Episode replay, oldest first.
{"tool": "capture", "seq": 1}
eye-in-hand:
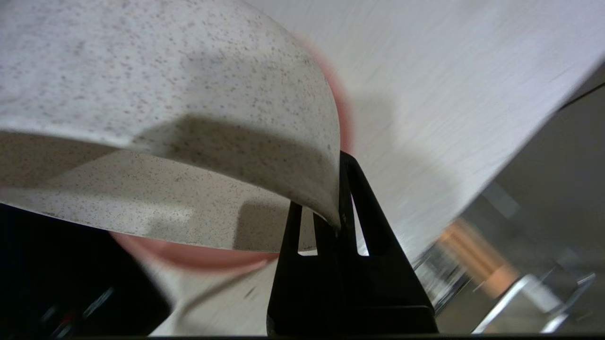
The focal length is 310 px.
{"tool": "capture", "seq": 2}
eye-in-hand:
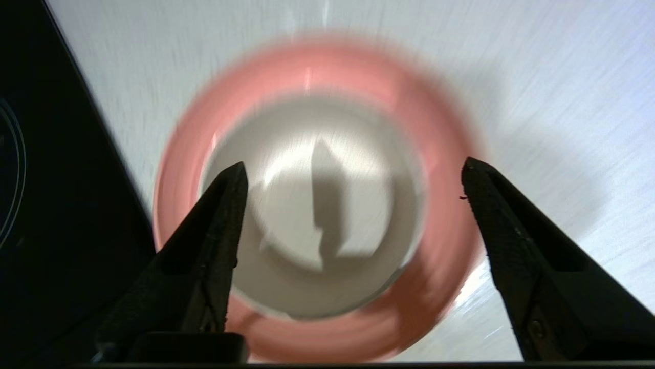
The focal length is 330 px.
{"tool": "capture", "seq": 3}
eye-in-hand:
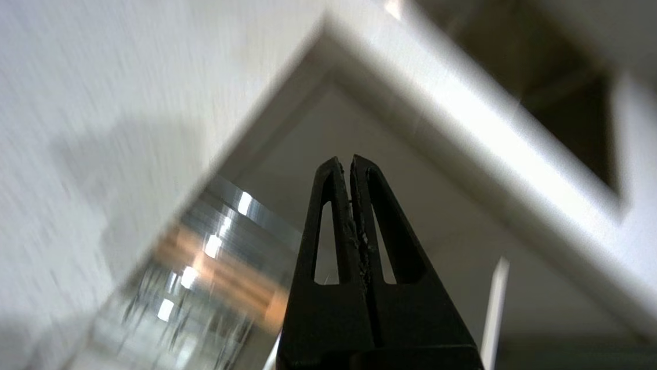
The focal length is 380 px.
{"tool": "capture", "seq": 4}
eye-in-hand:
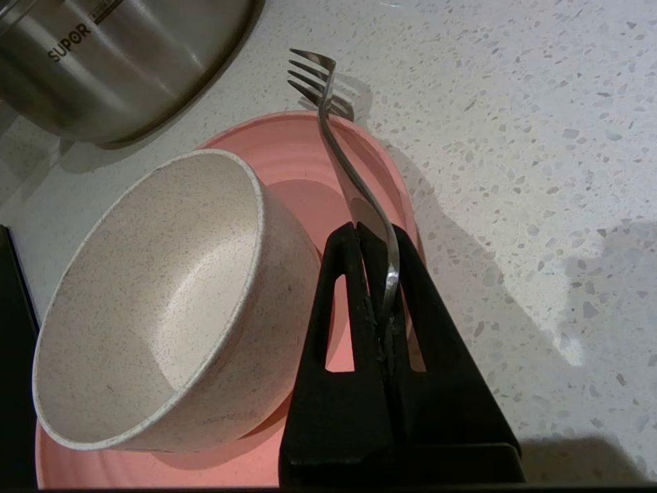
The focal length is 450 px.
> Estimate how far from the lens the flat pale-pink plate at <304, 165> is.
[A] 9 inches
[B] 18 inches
A
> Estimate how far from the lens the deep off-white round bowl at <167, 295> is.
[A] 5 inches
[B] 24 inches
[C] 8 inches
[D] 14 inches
C
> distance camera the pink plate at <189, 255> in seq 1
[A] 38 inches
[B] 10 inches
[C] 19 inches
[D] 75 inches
B
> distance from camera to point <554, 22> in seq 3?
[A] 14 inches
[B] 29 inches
B
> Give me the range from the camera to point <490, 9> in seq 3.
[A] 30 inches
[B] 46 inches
A
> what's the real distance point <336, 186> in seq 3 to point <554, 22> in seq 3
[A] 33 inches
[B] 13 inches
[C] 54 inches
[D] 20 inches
A
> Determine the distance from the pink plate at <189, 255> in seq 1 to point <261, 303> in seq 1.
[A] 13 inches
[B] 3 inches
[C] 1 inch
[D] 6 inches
B
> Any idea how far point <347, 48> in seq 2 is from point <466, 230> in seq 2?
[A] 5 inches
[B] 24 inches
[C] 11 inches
A
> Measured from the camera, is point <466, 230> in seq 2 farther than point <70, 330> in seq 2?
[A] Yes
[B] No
B
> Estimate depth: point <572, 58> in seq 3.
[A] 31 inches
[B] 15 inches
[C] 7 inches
A
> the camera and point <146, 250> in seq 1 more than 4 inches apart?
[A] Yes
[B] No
A
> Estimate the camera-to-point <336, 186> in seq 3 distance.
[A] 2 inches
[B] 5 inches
B
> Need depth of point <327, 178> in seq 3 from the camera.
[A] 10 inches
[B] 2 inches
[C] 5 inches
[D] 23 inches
C
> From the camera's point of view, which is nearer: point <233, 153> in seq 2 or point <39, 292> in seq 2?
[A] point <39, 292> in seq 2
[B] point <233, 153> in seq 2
B
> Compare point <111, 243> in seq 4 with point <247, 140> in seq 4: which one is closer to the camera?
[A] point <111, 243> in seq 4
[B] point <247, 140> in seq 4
A
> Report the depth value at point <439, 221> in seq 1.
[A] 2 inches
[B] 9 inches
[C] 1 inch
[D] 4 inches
B
